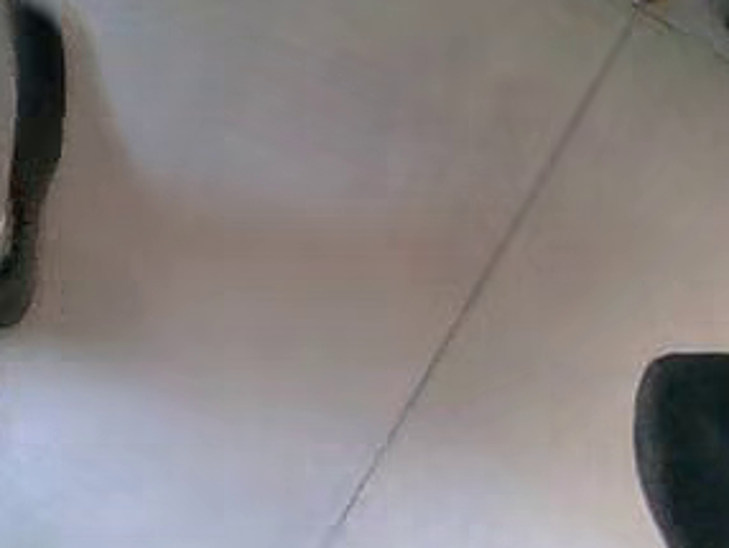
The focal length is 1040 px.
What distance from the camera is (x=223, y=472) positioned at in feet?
2.014

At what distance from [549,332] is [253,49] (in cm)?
24.0

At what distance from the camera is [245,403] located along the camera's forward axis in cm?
60.8

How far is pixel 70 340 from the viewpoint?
0.580m

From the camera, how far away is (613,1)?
0.598 meters

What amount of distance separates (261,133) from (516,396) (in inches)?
8.62

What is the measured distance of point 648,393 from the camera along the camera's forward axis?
10.6 cm

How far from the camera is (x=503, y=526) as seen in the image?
649 mm

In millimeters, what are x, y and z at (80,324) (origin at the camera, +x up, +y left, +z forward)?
(-29, 163, 577)

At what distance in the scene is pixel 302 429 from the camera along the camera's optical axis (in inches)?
24.27

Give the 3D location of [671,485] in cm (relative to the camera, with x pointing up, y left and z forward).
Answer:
(-2.0, -2.8, 10.0)

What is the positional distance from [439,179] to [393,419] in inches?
5.69

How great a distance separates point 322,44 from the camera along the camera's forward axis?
57.6cm

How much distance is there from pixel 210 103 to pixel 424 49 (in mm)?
123

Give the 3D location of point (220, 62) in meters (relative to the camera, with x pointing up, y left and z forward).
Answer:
(0.117, 0.080, 0.568)

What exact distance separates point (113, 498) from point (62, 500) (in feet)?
0.100

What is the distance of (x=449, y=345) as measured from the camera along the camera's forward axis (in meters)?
0.622

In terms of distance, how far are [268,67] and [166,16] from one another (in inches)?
2.45
